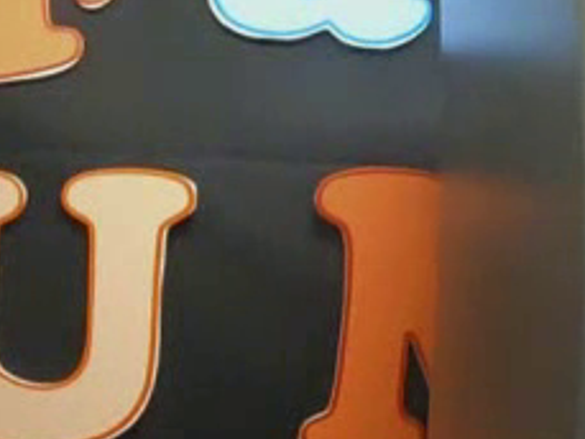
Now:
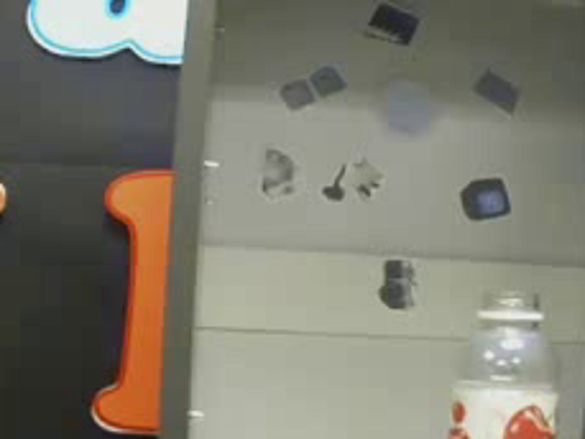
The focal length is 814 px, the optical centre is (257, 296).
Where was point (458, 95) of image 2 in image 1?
out of view
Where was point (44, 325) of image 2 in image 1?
[243, 344]
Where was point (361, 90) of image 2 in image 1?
out of view
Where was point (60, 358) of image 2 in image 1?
[261, 382]
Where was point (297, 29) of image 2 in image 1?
hidden
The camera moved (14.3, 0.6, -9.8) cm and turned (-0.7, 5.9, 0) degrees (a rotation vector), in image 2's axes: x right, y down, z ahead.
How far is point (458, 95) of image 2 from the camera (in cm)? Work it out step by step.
Match in image 1: out of view, so can't triangulate
Estimated depth ~ 73.6 cm
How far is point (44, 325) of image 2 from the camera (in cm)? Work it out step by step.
Match in image 1: (243, 344)
Lens distortion: too large to triangulate
Estimated depth ~ 86.2 cm
